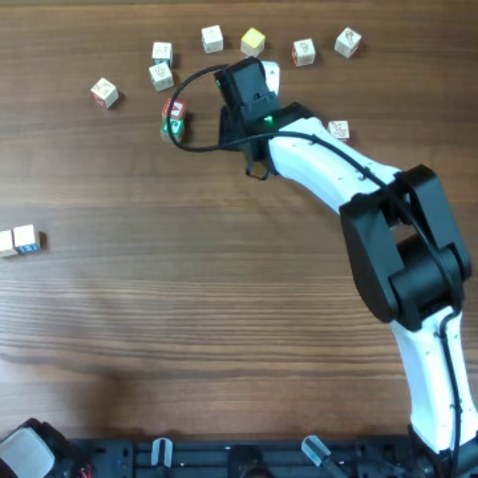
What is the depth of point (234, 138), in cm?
89.3
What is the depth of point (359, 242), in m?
0.545
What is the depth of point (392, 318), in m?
0.559
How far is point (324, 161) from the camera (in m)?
0.623
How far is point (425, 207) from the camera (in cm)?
54.7
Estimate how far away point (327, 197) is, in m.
0.634
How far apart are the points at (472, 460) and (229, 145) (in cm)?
51.7
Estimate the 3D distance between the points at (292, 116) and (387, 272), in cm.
24.6
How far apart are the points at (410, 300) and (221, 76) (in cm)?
38.3
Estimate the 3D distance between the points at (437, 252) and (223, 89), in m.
0.360
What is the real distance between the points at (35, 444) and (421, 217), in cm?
47.5
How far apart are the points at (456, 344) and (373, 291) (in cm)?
11.6
